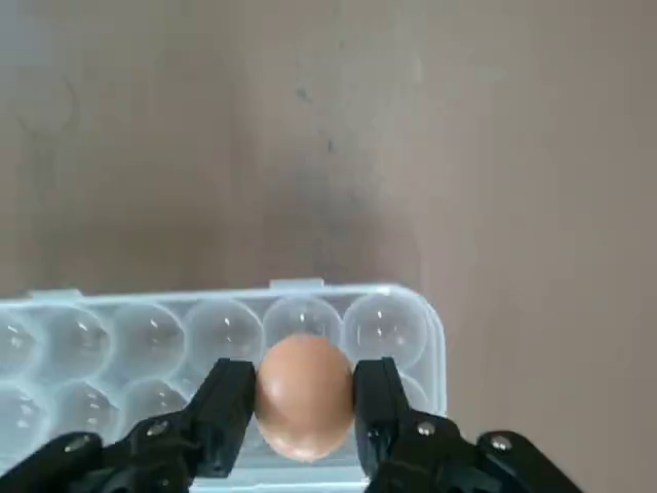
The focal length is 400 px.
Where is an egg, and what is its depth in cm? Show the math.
Pixel: (304, 395)
Edges: (303, 334), (303, 461)
Apparent size = 461 - 334 = 127 px
Physical size ≈ 4.0 cm
Distance = focal length * physical size / apparent size = 400 * 4.0 / 127 = 12.6 cm
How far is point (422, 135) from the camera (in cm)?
24.7
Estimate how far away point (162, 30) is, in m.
0.25
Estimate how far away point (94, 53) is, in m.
0.25
